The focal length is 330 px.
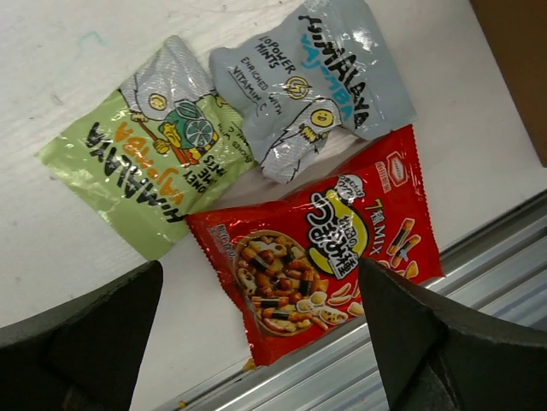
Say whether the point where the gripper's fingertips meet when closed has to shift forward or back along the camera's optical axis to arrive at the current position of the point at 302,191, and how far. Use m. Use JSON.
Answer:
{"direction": "forward", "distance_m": 0.046}

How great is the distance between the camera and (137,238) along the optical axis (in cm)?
20.4

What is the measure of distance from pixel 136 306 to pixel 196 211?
0.090m

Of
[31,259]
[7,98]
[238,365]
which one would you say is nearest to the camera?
[7,98]

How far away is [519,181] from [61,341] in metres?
0.290

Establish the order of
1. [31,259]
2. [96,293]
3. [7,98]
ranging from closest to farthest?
[96,293] < [7,98] < [31,259]

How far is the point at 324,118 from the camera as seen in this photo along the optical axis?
193mm

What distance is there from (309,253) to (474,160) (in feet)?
0.463

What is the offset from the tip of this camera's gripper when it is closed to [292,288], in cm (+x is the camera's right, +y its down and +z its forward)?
(1.6, 2.3, 5.1)

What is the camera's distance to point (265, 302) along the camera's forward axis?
0.200 meters

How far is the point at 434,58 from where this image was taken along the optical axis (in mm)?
210

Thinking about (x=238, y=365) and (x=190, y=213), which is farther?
(x=238, y=365)

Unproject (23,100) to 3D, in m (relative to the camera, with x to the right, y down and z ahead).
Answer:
(-0.139, -0.058, 0.179)

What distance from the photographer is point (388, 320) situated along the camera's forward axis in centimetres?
11.0

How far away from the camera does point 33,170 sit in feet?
0.620

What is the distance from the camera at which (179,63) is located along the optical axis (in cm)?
18.4

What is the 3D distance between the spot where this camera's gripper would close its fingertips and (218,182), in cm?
7.1

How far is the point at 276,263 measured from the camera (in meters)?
0.193

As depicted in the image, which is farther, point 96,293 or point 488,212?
point 488,212

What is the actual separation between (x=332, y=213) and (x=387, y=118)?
0.235ft

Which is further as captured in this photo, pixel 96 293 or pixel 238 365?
pixel 238 365

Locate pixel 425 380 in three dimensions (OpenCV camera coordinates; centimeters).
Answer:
(3.8, 4.4, 8.5)

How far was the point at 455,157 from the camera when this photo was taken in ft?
0.760

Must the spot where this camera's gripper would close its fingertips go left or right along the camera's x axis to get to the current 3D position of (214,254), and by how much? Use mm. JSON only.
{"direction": "left", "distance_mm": 30}

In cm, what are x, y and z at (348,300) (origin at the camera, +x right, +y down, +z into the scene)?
(4.4, 5.9, 21.1)

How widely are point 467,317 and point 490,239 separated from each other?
0.210 metres

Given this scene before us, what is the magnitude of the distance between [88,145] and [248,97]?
94 mm
